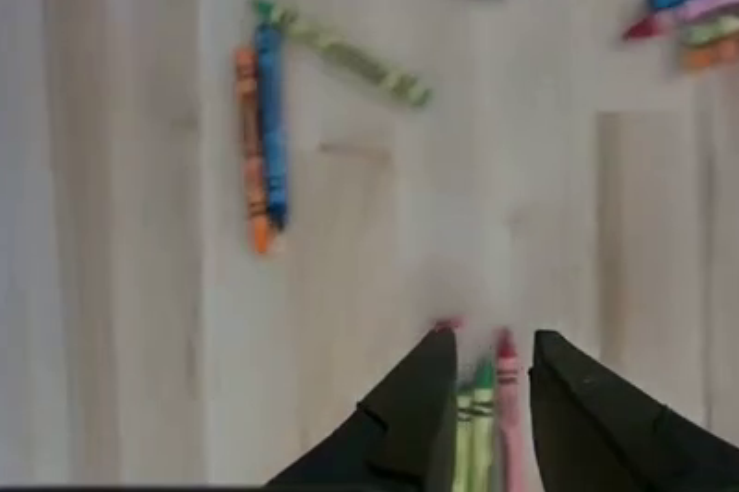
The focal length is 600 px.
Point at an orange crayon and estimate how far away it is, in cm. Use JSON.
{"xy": [259, 230], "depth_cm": 26.4}
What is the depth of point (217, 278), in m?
0.27
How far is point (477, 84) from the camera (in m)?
0.26
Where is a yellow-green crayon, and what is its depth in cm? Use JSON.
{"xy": [305, 32], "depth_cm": 26.1}
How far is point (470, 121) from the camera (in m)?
0.26
